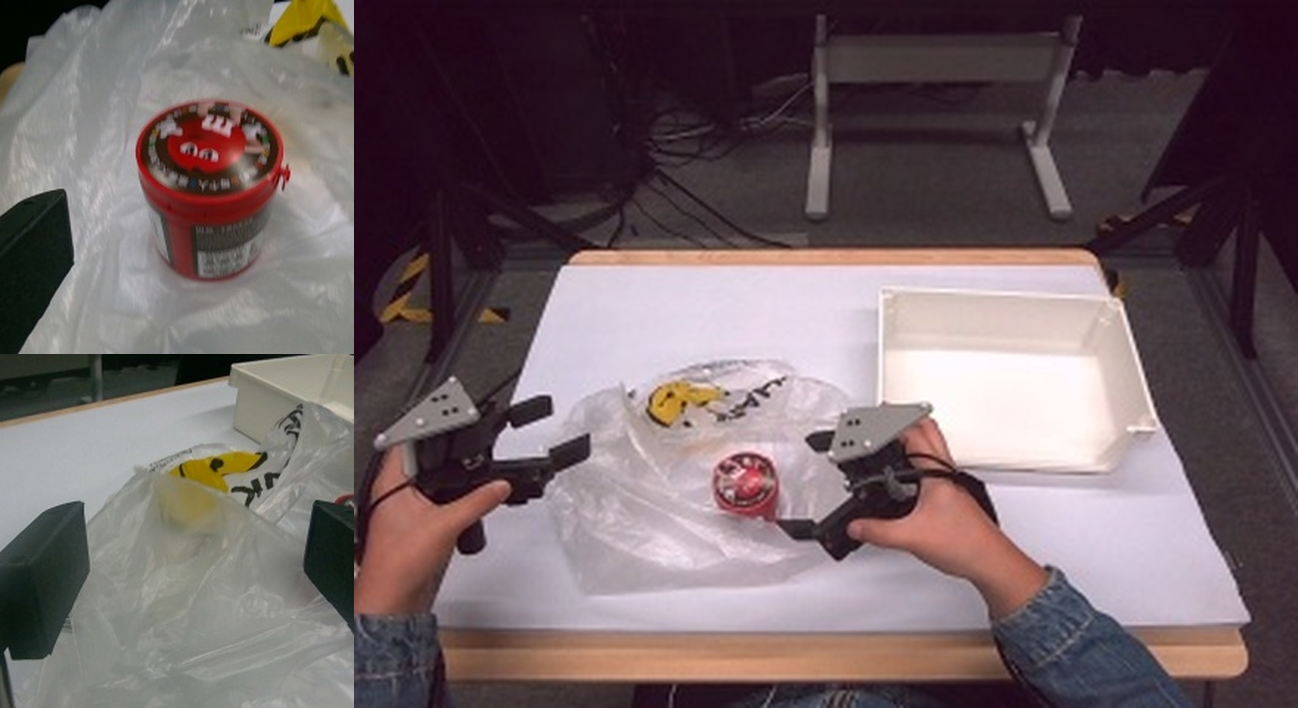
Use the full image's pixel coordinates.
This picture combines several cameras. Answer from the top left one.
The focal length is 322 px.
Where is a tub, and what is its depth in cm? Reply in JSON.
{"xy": [211, 186], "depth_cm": 12.5}
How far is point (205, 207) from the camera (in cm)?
12.4
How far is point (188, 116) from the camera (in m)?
0.150
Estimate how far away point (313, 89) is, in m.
0.280
